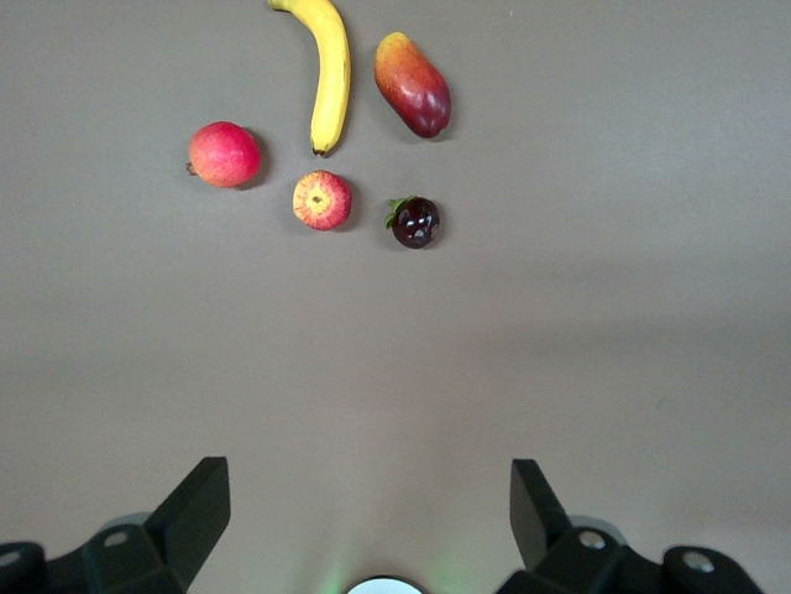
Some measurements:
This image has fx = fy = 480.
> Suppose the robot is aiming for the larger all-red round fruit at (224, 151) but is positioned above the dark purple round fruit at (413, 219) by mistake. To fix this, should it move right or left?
Left.
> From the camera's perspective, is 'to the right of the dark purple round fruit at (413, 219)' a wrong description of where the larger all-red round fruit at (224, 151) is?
Yes.
